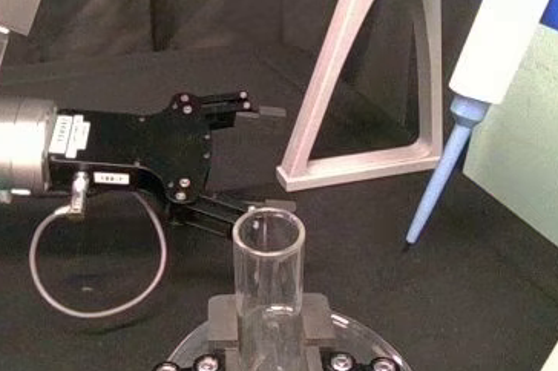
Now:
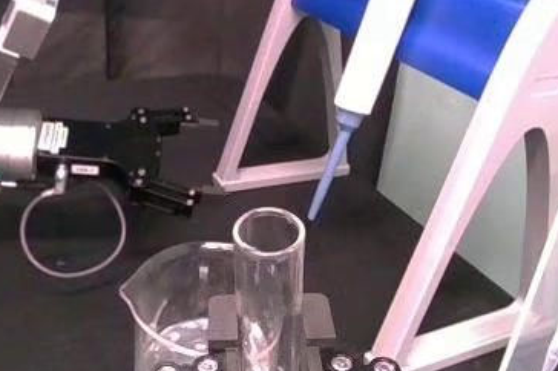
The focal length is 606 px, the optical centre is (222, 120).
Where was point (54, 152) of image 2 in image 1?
[71, 156]
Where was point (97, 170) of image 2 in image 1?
[127, 179]
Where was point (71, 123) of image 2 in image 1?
[94, 116]
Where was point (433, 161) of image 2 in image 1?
[535, 141]
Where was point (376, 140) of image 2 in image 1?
hidden
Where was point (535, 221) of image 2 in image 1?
out of view
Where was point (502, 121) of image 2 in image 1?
out of view
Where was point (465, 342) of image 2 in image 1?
out of view
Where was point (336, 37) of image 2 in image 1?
out of view
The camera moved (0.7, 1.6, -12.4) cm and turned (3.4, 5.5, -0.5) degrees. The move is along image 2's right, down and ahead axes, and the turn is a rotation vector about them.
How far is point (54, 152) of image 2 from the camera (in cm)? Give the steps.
Match in image 1: (71, 156)
Lens distortion: small
Corrected for the turn = (71, 156) rotated by (-3.4, -5.5, 0.5) degrees = (6, 192)
Shift in x = 6 - 54 = -48 px
Pixels from centre = 6 - 222 = -216 px
Depth = (focal length * move right - pixels from centre * move ahead) / shift = (606 * 0.7 - (-216) * (-12.4)) / (-48) = (424.2 - 2678.4) / (-48) = -2254.2 / (-48) = 47.0 cm
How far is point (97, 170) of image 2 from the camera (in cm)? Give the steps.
Match in image 1: (127, 179)
Lens distortion: small
Corrected for the turn = (127, 179) rotated by (-3.4, -5.5, 0.5) degrees = (65, 216)
Shift in y = 216 - 170 = 46 px
Pixels from centre = 216 - 120 = 96 px
Depth = (focal length * move down - pixels from centre * move ahead) / shift = (606 * 1.6 - 96 * (-12.4)) / 46 = (969.6 - (-1190.4)) / 46 = 2160 / 46 = 47.0 cm
